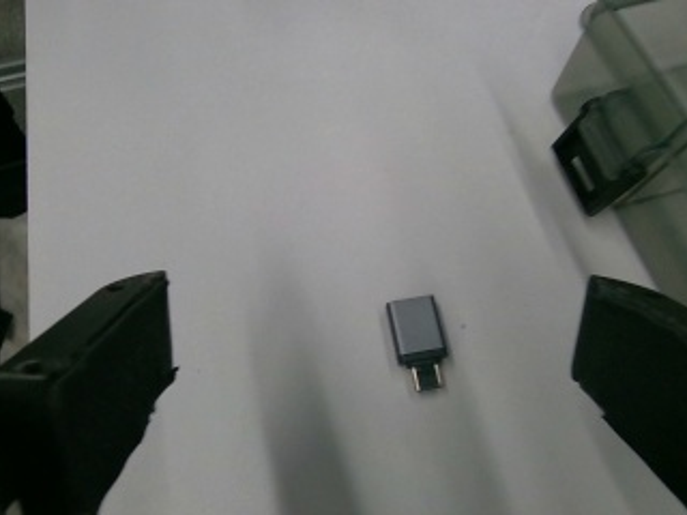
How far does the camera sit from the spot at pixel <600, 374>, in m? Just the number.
0.086

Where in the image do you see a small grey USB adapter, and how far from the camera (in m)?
<419, 329>, 0.135 m

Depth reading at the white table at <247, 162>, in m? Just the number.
0.166

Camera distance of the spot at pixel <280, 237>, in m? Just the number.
0.155

